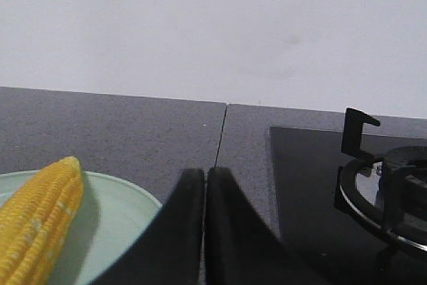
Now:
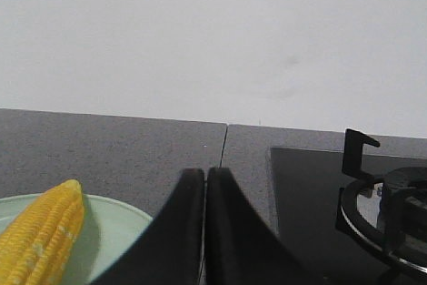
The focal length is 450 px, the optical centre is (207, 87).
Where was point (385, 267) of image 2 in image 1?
[384, 244]
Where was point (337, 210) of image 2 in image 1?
[336, 189]
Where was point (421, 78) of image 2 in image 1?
[422, 58]
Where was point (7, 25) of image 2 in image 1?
[4, 2]
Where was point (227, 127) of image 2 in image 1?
[227, 107]
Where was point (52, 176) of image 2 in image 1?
[50, 153]
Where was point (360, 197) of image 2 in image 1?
[359, 175]
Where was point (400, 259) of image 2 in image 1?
[398, 237]
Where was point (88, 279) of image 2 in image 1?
[87, 258]
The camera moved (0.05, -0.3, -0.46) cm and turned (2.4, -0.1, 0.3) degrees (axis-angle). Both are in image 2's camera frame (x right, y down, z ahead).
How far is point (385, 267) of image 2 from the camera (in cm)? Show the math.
Match in image 1: (384, 244)
Lens distortion: small
Corrected for the turn = (384, 244) rotated by (-2.4, 0.1, -0.3) degrees = (389, 265)
Disparity in x = 389 - 385 = 4 px, too small to triangulate
Estimated depth ≈ 32.7 cm
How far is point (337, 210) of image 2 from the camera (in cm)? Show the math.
Match in image 1: (336, 189)
Lens distortion: small
Corrected for the turn = (336, 189) rotated by (-2.4, 0.1, -0.3) degrees = (339, 208)
Disparity in x = 339 - 337 = 2 px, too small to triangulate
Estimated depth ≈ 40.4 cm
